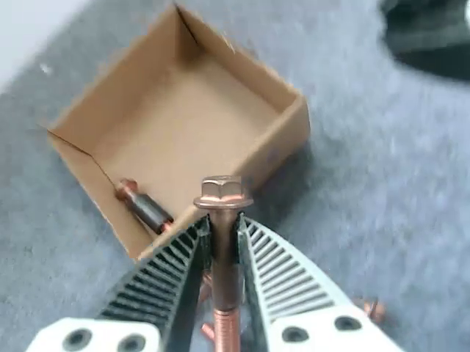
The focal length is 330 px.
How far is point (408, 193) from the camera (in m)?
0.23
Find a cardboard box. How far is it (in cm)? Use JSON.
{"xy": [186, 110], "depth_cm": 30.6}
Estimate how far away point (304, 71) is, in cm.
28.5
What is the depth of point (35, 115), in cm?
36.8
